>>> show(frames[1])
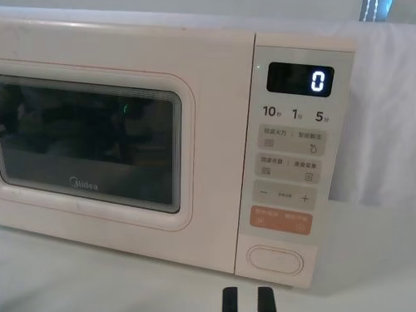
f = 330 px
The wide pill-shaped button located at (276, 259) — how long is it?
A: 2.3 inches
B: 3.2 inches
A

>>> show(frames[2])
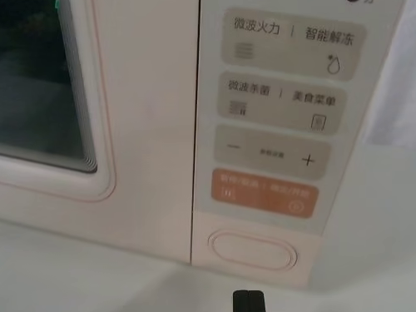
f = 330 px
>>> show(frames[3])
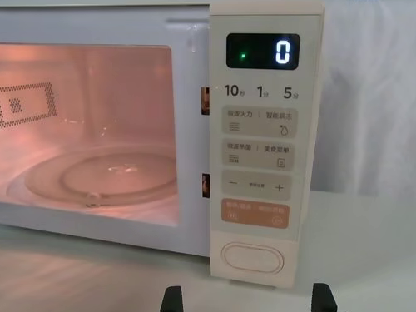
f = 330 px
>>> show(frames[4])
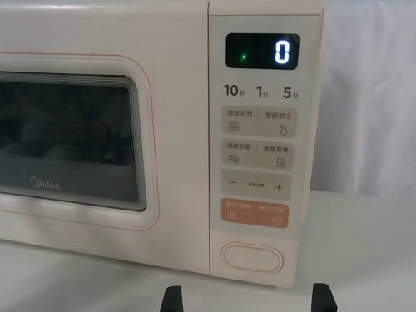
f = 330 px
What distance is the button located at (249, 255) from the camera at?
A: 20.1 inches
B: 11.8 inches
B

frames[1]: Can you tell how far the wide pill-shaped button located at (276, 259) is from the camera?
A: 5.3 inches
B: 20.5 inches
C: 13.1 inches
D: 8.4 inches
C

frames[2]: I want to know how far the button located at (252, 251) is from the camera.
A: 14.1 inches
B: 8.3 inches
B

